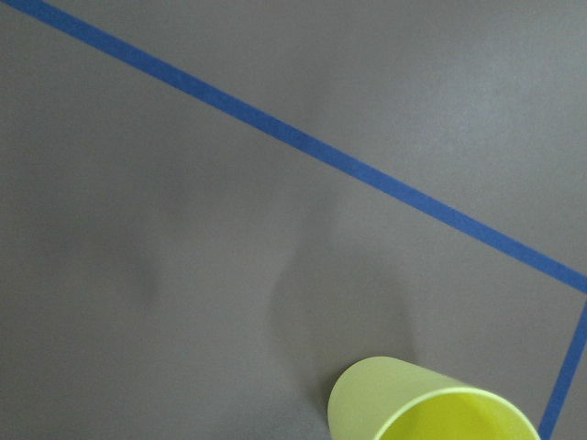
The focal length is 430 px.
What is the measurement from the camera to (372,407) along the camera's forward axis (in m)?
0.170

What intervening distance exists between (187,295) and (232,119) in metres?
0.095

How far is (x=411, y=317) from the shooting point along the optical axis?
0.778 ft

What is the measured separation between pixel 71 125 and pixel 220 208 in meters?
0.085

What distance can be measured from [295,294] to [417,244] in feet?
0.244

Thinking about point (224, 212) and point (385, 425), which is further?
point (224, 212)

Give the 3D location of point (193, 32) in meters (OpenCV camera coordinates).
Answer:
(-0.053, -0.101, 0.226)

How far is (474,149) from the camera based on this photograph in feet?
0.813

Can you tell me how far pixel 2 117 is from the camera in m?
0.209

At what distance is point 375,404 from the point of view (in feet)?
0.556

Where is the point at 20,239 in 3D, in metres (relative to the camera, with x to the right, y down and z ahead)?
(-0.133, 0.008, 0.208)

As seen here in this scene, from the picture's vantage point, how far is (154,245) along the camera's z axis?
21.7 cm

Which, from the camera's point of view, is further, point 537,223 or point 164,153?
point 537,223

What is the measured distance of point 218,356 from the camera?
0.220 m

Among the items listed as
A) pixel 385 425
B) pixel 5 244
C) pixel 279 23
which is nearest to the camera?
pixel 385 425

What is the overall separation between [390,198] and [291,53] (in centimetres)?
9.7

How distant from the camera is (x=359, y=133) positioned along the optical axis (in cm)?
23.7

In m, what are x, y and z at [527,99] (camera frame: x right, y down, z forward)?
(0.140, -0.074, 0.255)

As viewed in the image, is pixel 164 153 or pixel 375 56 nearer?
pixel 164 153

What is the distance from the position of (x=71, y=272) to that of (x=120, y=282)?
24 millimetres

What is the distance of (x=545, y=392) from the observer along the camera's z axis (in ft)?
0.813

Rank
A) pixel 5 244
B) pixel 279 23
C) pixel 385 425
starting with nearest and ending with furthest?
1. pixel 385 425
2. pixel 5 244
3. pixel 279 23

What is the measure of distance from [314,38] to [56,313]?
19.6 cm
